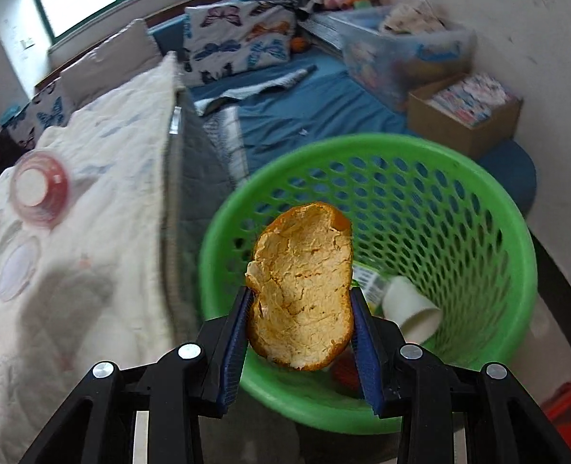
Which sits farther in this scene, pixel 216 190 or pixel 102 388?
pixel 216 190

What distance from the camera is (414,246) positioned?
1.178 ft

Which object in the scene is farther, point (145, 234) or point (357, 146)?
point (357, 146)

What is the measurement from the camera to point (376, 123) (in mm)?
754

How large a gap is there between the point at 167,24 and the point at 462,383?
5.929 feet

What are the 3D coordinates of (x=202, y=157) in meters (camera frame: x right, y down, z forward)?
(-0.125, -0.110, 0.419)

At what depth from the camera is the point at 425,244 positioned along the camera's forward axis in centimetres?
33.9

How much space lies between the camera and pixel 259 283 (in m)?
0.114

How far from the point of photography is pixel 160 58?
1.281 meters

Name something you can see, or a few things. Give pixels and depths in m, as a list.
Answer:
- white cup (408, 306): 0.340 m
- green basket (478, 193): 0.230 m
- orange peel (302, 289): 0.113 m

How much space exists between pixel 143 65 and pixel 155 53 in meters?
0.092

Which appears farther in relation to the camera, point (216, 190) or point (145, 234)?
point (216, 190)

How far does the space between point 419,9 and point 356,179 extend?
0.725m

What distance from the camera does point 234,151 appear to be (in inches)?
32.79

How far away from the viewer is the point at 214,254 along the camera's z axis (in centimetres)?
24.0

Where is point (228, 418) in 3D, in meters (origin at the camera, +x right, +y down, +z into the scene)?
(-0.037, 0.118, 0.158)

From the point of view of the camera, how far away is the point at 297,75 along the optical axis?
1.034 metres

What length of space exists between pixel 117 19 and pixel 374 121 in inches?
86.22
